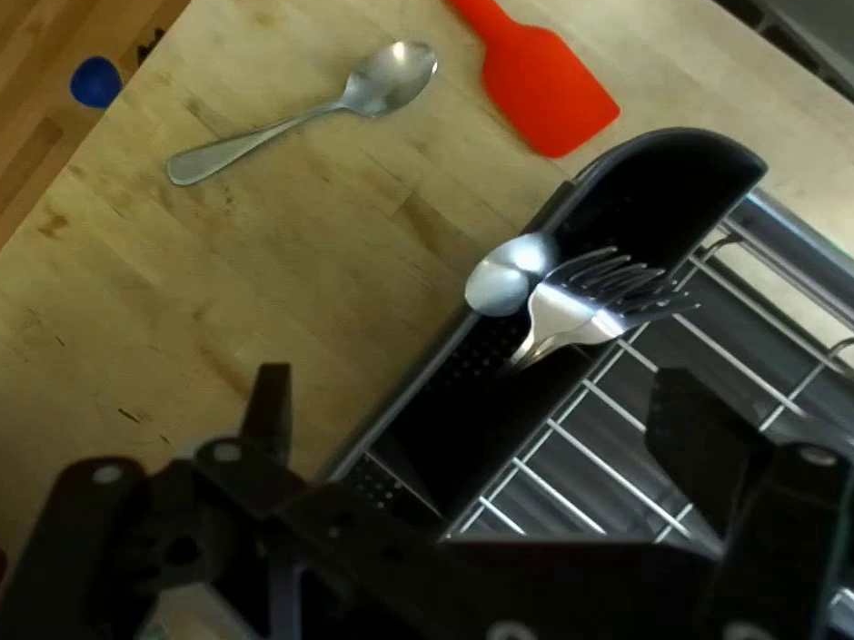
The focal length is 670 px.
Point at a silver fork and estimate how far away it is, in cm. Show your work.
Position in the image: (604, 293)
Opposite edges: (571, 260), (602, 341)
Apparent size = sqrt((602 - 571)**2 + (341 - 260)**2) = 87 px
Physical size ~ 3.5 cm
Distance from the camera = focal length * physical size / apparent size = 670 * 3.5 / 87 = 27.0 cm
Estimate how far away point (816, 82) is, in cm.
40.9
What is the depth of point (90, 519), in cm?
9.6
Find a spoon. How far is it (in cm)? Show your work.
Position in the image: (520, 261)
Opposite edges: (479, 312), (542, 233)
Apparent size = sqrt((542 - 479)**2 + (312 - 233)**2) = 101 px
Physical size ~ 4.1 cm
Distance from the camera = focal length * physical size / apparent size = 670 * 4.1 / 101 = 27.2 cm
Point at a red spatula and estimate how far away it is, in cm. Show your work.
Position in the image: (551, 98)
Opposite edges: (486, 86), (552, 31)
Apparent size = sqrt((552 - 486)**2 + (86 - 31)**2) = 86 px
Physical size ~ 5.2 cm
Distance from the camera = focal length * physical size / apparent size = 670 * 5.2 / 86 = 40.5 cm
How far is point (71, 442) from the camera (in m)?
0.479
